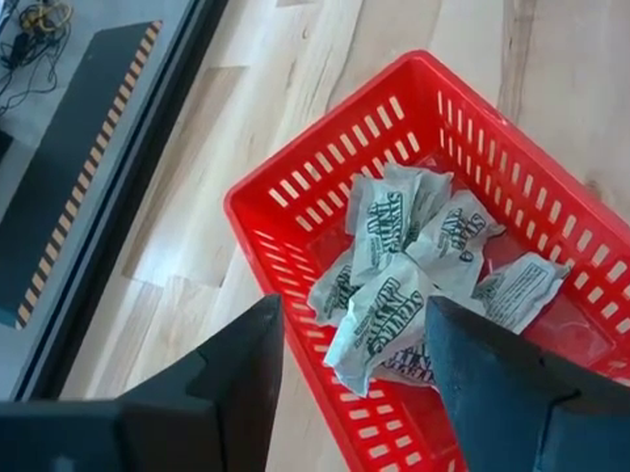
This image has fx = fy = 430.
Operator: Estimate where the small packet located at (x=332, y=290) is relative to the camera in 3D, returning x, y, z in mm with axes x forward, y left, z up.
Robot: (188, -7, -22)
